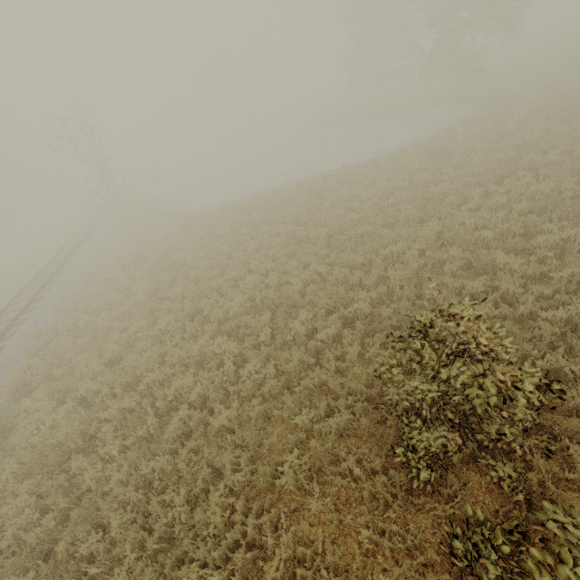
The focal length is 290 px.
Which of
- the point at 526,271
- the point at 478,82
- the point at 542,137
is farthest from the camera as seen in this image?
the point at 478,82

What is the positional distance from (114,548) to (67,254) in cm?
2072

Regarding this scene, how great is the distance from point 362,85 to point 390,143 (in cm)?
2171

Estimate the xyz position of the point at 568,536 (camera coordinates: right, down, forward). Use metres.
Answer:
(2.20, 1.94, 2.29)

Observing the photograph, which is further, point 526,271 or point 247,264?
point 247,264

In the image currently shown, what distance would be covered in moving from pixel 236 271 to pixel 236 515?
7.89 meters

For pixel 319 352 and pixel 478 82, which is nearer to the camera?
pixel 319 352

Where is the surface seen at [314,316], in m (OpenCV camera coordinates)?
(0.69, 0.76, 8.27)

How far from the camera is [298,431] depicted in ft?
18.8

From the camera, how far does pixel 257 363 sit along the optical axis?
23.5 ft

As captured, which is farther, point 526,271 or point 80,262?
point 80,262

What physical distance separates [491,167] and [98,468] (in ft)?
48.4

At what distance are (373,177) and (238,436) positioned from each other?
44.9 feet

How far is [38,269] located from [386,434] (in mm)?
24648

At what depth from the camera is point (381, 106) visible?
30.4 metres

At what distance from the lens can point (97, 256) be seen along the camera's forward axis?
1869 cm

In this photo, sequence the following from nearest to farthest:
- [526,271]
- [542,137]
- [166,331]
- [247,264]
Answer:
[526,271] → [166,331] → [247,264] → [542,137]

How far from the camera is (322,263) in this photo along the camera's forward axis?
9969mm

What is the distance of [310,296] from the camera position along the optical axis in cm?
872

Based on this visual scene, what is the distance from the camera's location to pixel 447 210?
9.82 m
